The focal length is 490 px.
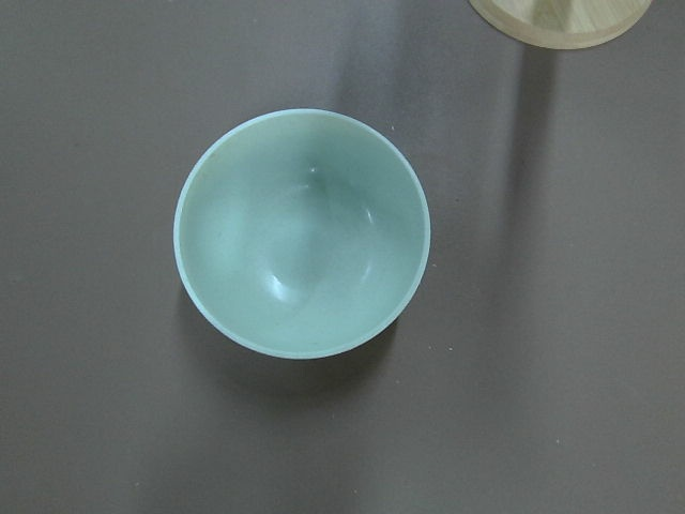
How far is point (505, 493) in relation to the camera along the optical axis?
0.290 meters

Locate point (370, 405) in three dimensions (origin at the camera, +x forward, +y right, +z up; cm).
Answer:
(29.8, 1.6, -9.0)

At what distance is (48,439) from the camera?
0.290 meters

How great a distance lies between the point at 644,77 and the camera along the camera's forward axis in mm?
343

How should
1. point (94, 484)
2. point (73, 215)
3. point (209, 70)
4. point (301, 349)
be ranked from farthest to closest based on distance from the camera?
point (209, 70), point (73, 215), point (94, 484), point (301, 349)

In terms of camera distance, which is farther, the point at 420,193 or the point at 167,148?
the point at 167,148

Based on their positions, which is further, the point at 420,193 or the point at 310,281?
the point at 310,281

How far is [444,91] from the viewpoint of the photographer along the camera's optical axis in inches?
13.32

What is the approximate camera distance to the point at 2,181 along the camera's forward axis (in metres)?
0.320

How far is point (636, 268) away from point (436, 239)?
0.129 metres

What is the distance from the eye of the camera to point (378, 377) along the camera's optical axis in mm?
301

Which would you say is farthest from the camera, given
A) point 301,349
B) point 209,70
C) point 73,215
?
point 209,70

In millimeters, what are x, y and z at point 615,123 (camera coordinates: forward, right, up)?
(336, 185, 90)

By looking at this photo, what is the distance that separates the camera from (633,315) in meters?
0.311

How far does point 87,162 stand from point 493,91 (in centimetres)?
27.6

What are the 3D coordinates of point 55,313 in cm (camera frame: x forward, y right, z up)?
(30.4, -17.8, -3.6)

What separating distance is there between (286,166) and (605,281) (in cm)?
21.4

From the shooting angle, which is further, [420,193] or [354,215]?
[354,215]

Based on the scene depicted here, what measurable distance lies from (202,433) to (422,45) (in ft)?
0.956

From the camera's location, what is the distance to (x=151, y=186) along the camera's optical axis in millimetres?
321

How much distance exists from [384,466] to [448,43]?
282mm

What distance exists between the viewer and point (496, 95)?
0.338 m
